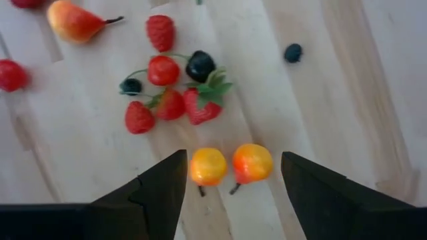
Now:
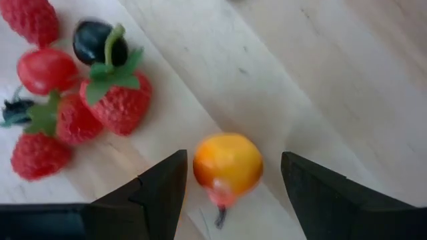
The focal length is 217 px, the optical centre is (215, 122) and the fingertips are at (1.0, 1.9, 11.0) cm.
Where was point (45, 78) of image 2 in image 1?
[160, 75]
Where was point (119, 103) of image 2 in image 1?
[209, 111]
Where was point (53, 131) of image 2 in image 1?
[151, 106]
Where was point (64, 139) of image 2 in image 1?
[157, 114]
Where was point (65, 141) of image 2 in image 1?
[157, 115]
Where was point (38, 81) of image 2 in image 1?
[156, 76]
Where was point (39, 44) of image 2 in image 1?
[160, 51]
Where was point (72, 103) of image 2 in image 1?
[173, 97]
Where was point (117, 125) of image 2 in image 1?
[197, 119]
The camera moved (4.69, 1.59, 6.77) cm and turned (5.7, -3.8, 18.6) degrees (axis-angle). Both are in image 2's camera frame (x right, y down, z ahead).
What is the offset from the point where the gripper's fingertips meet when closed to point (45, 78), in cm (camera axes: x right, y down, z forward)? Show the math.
Match in image 1: (160, 75)
Lens distortion: small
With the camera's turn undone = (160, 75) rotated by (-5.7, 3.8, -18.6) degrees = (167, 114)
Disparity in x = 167 - 45 = 122 px
Pixels from centre = 167 - 215 = -48 px
Depth = (focal length * move right - pixels from centre * move ahead) / disparity = (217 * 4.69 - (-48) * 6.77) / 122 = (1017.73 - (-324.96)) / 122 = 1342.69 / 122 = 11.0 cm
Right of the camera ≈ -8.8 cm
Down from the camera ≈ -2.3 cm
From the fingertips = (right, down, depth) - fingertips = (-8.8, -2.3, 11.0) - (1.0, 1.9, 11.0) = (-9.8, -4.2, 0.0) cm
Would the fingertips close on that exact spot? no
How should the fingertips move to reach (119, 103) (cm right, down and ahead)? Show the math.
Match in image 1: (209, 111)
Lens distortion: small
With the camera's turn undone = (209, 111) rotated by (-5.7, 3.8, -18.6) degrees = (223, 132)
Disparity in x = 223 - 119 = 104 px
Pixels from centre = 223 - 215 = 8 px
Depth = (focal length * move right - pixels from centre * move ahead) / disparity = (217 * 4.69 - 8 * 6.77) / 104 = (1017.73 - 54.16) / 104 = 963.57 / 104 = 9.3 cm
Right of the camera = (x - centre x) * depth / focal length = (119 - 215) * 9.3 / 217 = -4.1 cm
Down from the camera = (y - centre y) * depth / focal length = (103 - 122) * 9.3 / 217 = -0.8 cm
From the fingertips = (right, down, depth) - fingertips = (-4.1, -0.8, 9.3) - (1.0, 1.9, 11.0) = (-5.1, -2.7, -1.7) cm
Would the fingertips close on that exact spot? no
